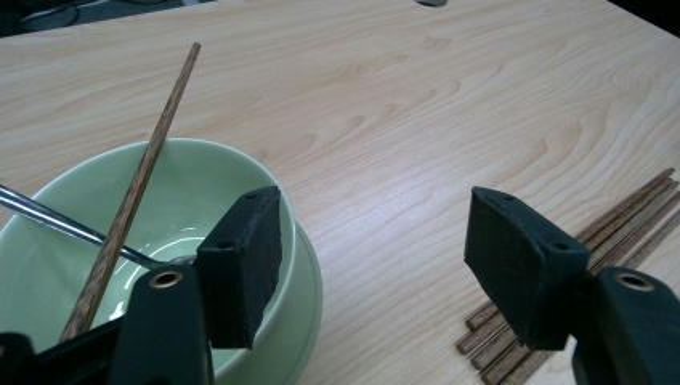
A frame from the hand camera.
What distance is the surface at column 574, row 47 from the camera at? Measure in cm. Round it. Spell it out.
Forty-one centimetres
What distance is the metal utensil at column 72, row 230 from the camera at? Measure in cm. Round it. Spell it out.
Fifteen centimetres
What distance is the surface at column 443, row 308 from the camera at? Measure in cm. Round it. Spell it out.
Twenty-one centimetres
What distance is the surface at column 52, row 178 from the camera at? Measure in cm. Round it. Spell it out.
Twenty-four centimetres
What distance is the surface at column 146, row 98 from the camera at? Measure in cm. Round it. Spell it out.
Twenty-nine centimetres
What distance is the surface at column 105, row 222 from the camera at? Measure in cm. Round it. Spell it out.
Seventeen centimetres
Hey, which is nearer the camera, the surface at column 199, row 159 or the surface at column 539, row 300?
The surface at column 539, row 300
